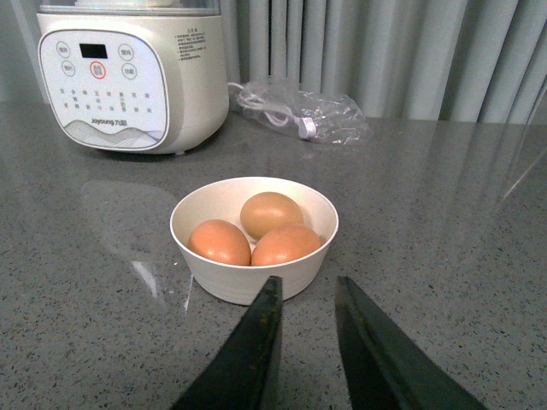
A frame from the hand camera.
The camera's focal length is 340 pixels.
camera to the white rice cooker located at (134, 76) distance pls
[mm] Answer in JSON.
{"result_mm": 367}
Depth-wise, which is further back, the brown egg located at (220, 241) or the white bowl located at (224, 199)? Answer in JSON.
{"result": "white bowl"}
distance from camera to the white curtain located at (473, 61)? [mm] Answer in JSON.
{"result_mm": 592}
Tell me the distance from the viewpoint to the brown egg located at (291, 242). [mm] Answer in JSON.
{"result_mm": 224}
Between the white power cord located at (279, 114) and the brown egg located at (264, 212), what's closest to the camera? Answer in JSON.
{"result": "brown egg"}
